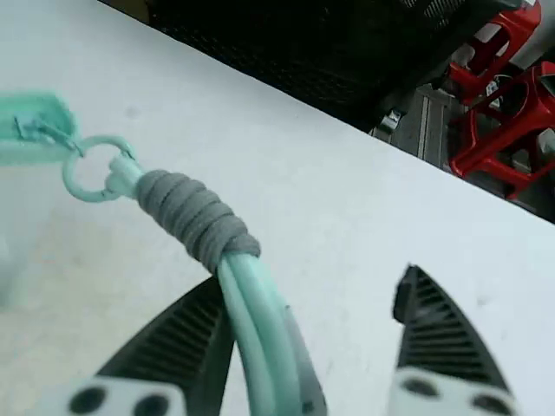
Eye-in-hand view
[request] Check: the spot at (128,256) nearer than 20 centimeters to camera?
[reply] no
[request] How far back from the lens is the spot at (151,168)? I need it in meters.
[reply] 0.379
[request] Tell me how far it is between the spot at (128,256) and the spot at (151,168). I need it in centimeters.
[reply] 9.1
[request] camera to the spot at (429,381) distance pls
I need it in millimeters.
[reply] 79
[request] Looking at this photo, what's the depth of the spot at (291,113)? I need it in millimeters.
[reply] 473
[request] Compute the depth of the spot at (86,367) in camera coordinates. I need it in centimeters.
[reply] 28.9
